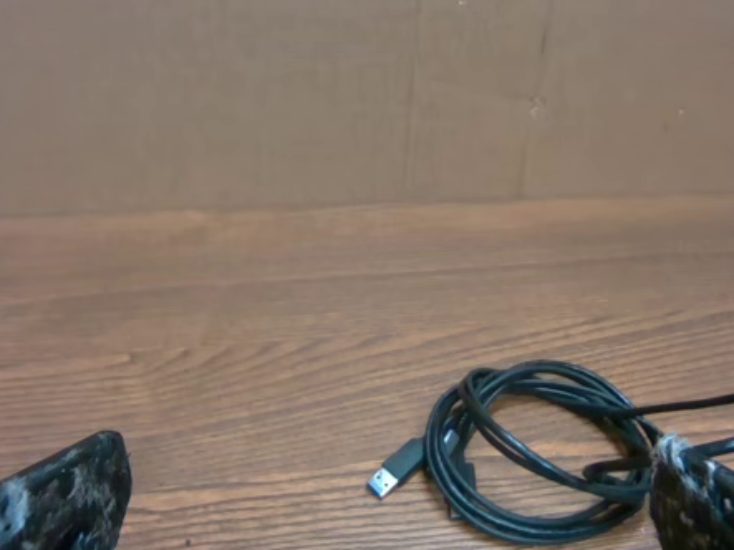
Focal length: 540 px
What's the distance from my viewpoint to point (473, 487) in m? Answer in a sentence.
The camera is 0.274 m from point (473, 487).

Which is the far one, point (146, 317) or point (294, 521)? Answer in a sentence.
Point (146, 317) is deeper.

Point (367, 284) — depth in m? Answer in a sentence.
Its depth is about 0.472 m.

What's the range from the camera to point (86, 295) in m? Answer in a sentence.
It's about 0.450 m away.

